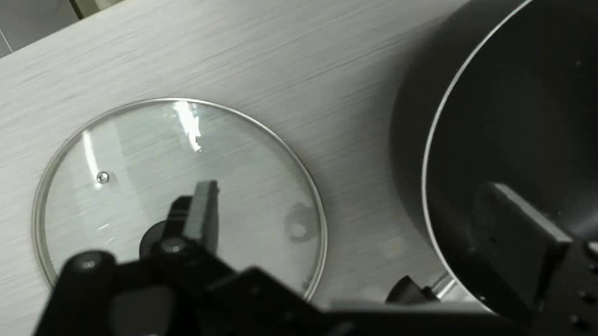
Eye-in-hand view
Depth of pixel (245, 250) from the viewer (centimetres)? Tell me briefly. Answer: 41.3 cm or so.
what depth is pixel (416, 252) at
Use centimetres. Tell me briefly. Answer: About 42.5 cm from the camera.
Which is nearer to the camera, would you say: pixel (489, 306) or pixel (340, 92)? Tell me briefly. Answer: Looks like pixel (489, 306).
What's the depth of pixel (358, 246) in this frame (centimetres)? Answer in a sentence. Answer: It's 41.9 cm away.
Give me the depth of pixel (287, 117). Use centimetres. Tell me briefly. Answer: Somewhere near 37.6 cm.
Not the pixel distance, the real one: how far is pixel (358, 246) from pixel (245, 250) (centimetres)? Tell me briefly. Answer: About 9.8 cm apart.
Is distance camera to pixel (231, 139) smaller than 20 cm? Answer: No
